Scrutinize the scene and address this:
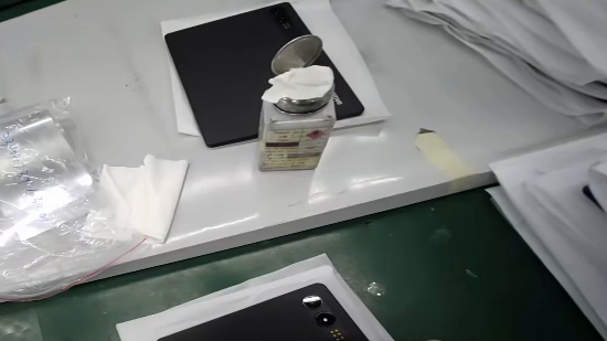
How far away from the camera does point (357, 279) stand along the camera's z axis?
33.9cm

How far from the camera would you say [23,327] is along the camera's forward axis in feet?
0.775

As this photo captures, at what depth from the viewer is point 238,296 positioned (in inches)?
11.08

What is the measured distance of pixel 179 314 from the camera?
0.257 m

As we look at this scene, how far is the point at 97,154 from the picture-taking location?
0.339m

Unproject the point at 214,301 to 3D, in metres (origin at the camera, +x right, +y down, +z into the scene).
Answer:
(-0.068, 0.144, 0.274)

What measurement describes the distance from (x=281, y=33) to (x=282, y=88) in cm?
24.0

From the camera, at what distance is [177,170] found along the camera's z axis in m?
0.336

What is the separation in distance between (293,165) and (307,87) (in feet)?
0.328

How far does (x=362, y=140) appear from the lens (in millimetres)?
391

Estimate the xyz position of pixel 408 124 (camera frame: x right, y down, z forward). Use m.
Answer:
(0.088, -0.050, 0.406)

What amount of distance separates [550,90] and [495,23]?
9.2cm

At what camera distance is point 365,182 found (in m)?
0.353

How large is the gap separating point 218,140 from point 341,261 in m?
0.194

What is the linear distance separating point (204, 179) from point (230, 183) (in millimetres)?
26

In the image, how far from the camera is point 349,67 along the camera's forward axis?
0.437 metres

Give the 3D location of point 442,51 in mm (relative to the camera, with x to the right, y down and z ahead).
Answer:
(125, -149, 482)
